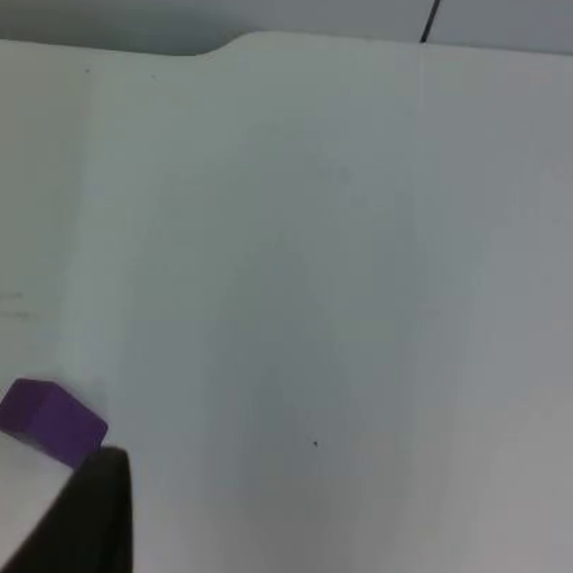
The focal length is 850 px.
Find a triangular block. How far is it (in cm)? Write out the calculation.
Location: (48, 420)
Edge pixels: (37, 449), (67, 391)
Span in pixels = sqrt((67 - 37)^2 + (449 - 391)^2) = 65 px
True span: about 3.2 cm
Distance = focal length * true span / span in pixels = 850 * 3.2 / 65 = 41.8 cm
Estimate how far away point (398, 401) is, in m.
0.456
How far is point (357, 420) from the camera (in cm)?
45.1
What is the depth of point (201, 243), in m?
0.501
